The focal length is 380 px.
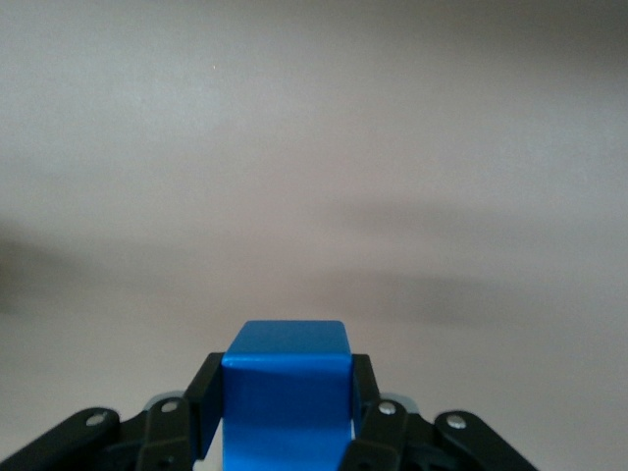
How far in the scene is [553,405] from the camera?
0.464 m

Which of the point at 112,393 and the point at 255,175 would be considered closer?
the point at 255,175

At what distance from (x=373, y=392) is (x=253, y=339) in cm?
5.9

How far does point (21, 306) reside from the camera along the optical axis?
446 millimetres

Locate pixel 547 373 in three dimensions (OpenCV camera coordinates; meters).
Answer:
(0.278, 0.165, 0.454)

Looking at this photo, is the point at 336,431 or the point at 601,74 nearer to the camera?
the point at 336,431

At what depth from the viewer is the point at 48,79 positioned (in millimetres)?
386

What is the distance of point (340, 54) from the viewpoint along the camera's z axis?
1.232 feet

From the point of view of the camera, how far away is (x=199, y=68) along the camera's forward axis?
0.380 metres

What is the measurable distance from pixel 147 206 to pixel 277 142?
159mm

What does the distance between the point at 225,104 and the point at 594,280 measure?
17.69 inches

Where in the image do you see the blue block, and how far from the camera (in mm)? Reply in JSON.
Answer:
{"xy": [287, 396], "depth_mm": 142}

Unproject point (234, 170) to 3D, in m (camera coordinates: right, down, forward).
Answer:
(-0.088, -0.071, 0.404)

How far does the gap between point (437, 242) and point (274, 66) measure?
253mm

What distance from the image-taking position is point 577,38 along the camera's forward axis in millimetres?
369

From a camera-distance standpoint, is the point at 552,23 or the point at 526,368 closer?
the point at 552,23

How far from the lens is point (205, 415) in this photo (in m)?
0.126

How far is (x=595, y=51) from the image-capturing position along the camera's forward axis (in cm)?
37.1
